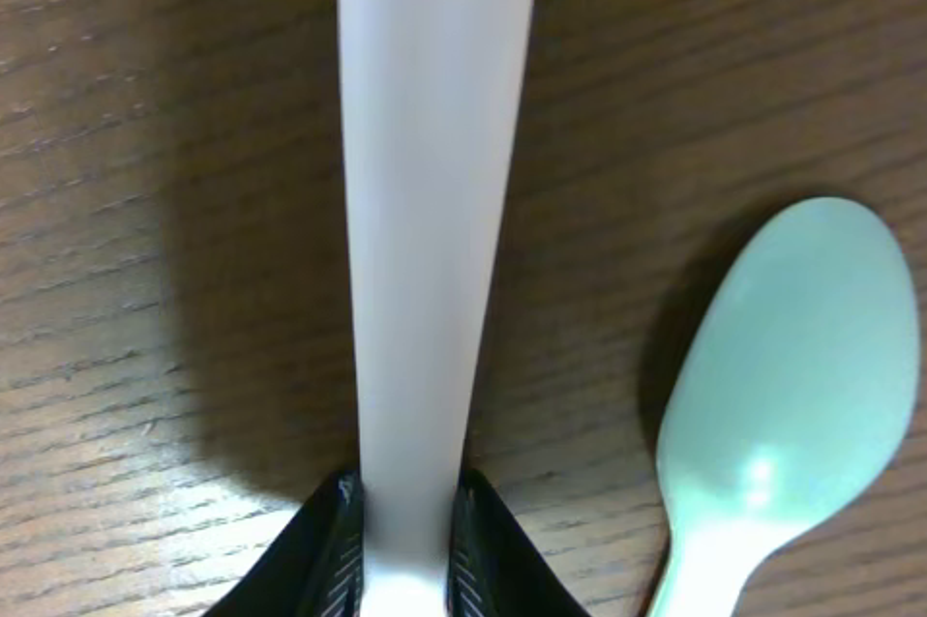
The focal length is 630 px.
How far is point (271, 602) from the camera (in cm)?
6.1
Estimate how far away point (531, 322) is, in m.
0.089
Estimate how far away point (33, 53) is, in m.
0.078
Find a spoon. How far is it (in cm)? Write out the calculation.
Location: (790, 401)
Endpoints: (675, 391), (877, 474)
Apparent span = √((877 − 675)² + (474 − 391)²) = 218 px
True span ≈ 3.2 cm
Depth = focal length × true span ÷ apparent span = 630 × 3.2 ÷ 218 = 9.2 cm
